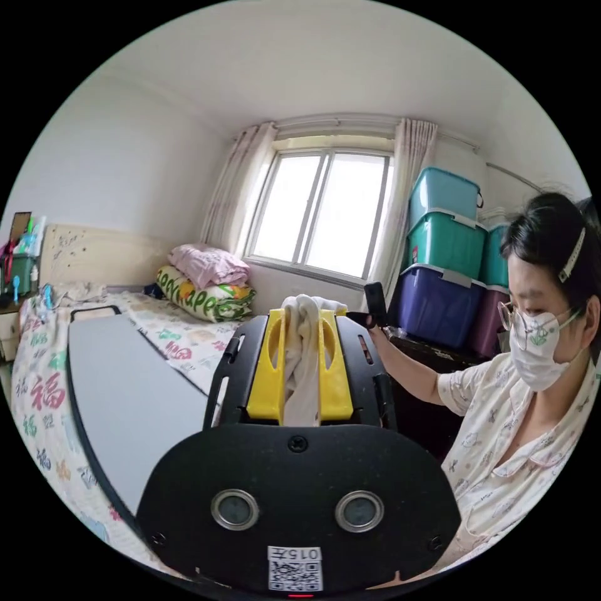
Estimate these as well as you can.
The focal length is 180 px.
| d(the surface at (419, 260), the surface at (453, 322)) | 0.6 m |
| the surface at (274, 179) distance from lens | 2.9 m |
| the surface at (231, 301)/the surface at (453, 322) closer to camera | The surface at (453, 322) |
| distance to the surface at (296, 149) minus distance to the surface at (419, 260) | 1.2 m |
